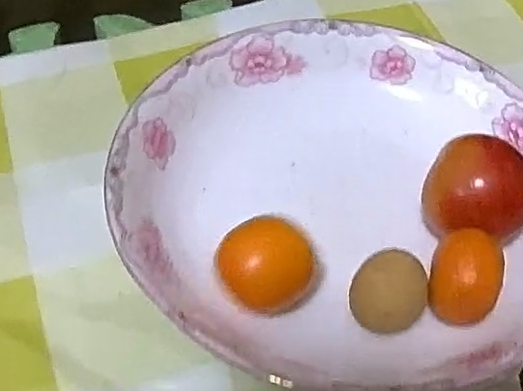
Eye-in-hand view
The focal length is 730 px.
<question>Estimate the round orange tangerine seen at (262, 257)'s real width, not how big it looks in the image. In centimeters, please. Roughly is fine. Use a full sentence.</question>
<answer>Edge to edge, the round orange tangerine seen at (262, 257) spans 3 cm.</answer>
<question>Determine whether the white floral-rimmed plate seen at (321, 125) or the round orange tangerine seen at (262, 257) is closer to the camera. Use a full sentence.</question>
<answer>Between the white floral-rimmed plate seen at (321, 125) and the round orange tangerine seen at (262, 257), the lens is nearest to the round orange tangerine.</answer>
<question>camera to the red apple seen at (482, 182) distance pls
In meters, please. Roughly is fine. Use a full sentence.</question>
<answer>Along the camera's viewing axis, the red apple seen at (482, 182) is 0.24 m out.</answer>
